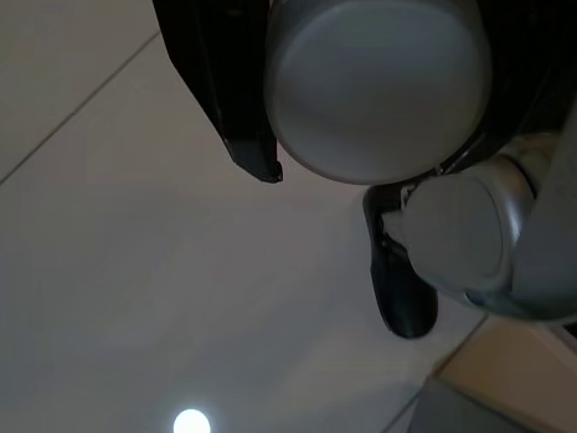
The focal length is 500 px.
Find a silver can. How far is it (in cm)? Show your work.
Location: (376, 57)
Opposite edges: (266, 60), (490, 60)
Apparent span = 490 - 266 = 224 px
Real span ≈ 3.5 cm
Distance from the camera = focal length × real span / apparent span = 500 × 3.5 / 224 = 7.8 cm
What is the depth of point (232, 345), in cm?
56.5
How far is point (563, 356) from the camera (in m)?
0.566
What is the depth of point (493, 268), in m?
0.270
